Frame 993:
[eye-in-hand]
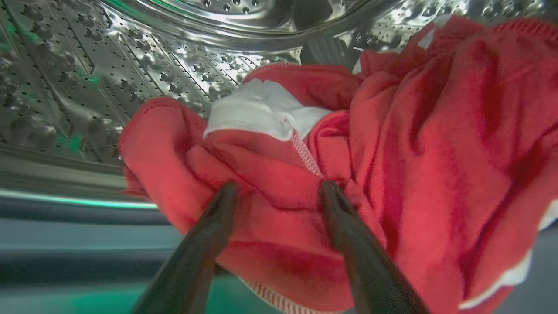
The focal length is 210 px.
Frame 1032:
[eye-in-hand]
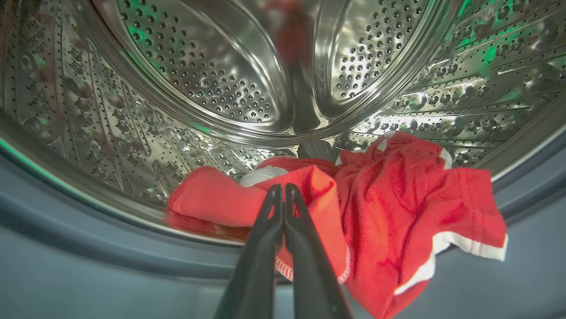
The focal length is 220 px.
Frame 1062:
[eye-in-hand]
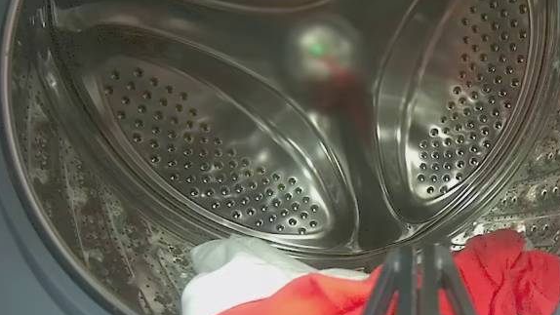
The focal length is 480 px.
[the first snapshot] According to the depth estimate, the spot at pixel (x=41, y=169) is 10.6 centimetres from the camera.
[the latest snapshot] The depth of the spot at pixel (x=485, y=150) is 51.9 centimetres.
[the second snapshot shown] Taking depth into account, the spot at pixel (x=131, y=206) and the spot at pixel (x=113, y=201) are 1.2 centimetres apart.
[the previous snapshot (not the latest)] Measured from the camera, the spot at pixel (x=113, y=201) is 14.3 centimetres away.
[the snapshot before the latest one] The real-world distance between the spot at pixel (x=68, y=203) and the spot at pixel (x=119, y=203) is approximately 2.8 centimetres.
